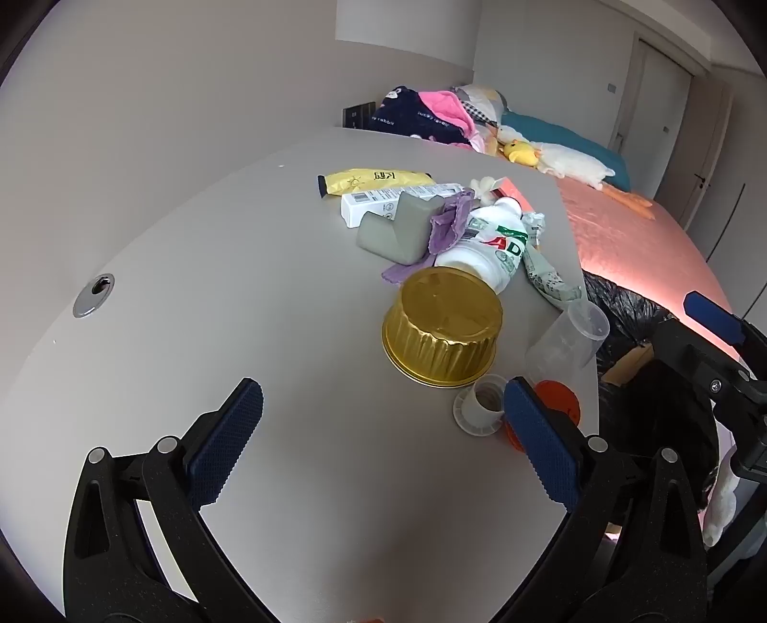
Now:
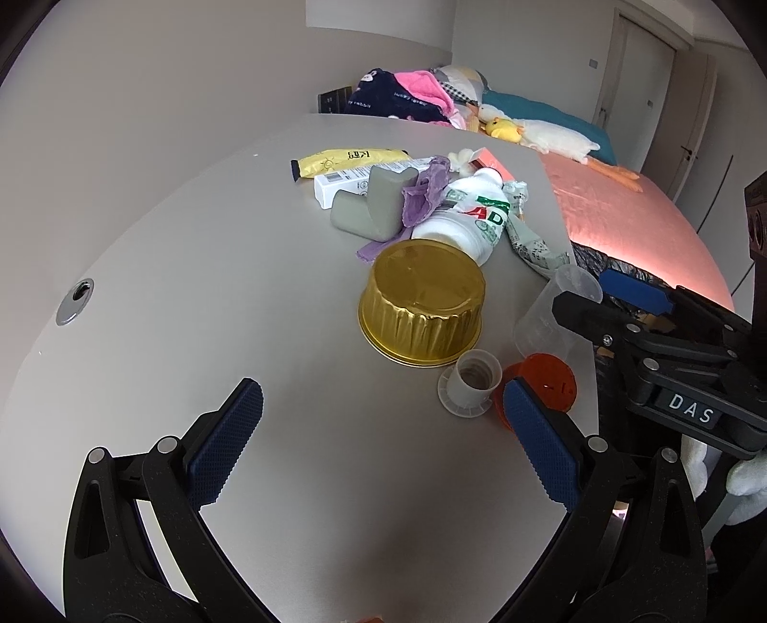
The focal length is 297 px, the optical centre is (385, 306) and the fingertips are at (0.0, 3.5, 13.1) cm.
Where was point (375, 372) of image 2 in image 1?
[395, 390]
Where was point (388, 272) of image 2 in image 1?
[414, 298]
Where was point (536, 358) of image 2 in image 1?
[545, 384]
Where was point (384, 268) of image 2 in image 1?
[410, 293]
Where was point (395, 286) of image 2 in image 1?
[420, 311]
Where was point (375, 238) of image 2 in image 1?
[399, 261]
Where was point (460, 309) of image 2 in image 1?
[479, 336]
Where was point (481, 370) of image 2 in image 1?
[494, 393]
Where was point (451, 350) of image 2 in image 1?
[467, 373]
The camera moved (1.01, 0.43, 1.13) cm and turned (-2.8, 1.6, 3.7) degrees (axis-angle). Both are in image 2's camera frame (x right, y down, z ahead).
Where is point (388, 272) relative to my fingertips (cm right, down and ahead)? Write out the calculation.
Match in image 1: (414, 298)
Lens distortion: small
With the camera's turn undone = (414, 298) rotated by (2.8, -1.6, -3.7) degrees = (405, 282)
Disparity in x = 405 - 388 = 17 px
Pixels from centre = 405 - 385 = 20 px
Depth = (focal length × move right - pixels from centre × move ahead) / disparity = (297 × 1.01 - 20 × 1.13) / 17 = (299.97 - 22.6) / 17 = 277.37 / 17 = 16.3 cm
Right of the camera = (x - centre x) × depth / focal length = (388 - 385) × 16.3 / 297 = 0.2 cm
Down from the camera = (y - centre y) × depth / focal length = (272 - 306) × 16.3 / 297 = -1.9 cm
Offset = (right, down, depth) - fingertips = (0.2, -1.9, 16.3) - (0.0, 3.5, 13.1) = (0.2, -5.4, 3.2) cm
Between the fingers? no
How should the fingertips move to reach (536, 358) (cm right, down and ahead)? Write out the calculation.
Match in image 1: (545, 384)
Lens distortion: too large to triangulate
Estimated depth ≈ 13.6 cm
Right of the camera ≈ 7.7 cm
Down from the camera ≈ 2.6 cm
Offset = (right, down, depth) - fingertips = (7.7, 2.6, 13.6) - (0.0, 3.5, 13.1) = (7.7, -0.9, 0.5) cm
Between the fingers? no
